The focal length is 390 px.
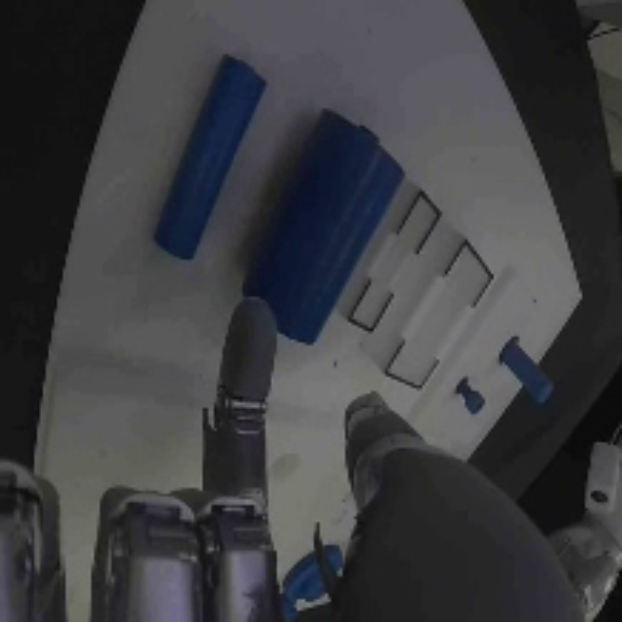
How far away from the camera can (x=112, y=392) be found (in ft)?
0.462

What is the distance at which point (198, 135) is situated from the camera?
11.2 centimetres

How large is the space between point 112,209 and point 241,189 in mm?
45

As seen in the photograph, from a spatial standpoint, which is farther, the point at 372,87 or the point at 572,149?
the point at 572,149

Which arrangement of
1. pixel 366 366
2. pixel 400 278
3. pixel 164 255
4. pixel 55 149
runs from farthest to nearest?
pixel 366 366 > pixel 400 278 > pixel 164 255 > pixel 55 149

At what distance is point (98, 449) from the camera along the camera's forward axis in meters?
0.145

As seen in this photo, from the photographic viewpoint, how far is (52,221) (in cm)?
11.0

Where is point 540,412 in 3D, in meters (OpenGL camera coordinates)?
(0.289, -0.084, -0.429)

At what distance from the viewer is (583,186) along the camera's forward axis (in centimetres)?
25.5

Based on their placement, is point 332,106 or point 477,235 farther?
point 477,235

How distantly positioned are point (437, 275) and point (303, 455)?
0.108m

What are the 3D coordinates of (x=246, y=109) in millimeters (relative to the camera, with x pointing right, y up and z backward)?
(-18, 49, -112)

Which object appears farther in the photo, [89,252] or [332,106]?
[332,106]

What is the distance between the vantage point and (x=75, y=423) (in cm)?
13.5

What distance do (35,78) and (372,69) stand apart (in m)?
0.113

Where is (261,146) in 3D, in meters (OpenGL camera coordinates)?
(-0.017, 0.047, -0.135)

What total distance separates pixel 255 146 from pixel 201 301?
51 mm

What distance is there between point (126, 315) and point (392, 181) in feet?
0.328

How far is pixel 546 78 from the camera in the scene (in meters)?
0.188

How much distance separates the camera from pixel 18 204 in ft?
0.335

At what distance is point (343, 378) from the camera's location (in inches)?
8.33

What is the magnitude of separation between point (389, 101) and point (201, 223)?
0.086 metres

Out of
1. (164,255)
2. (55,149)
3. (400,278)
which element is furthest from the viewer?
(400,278)
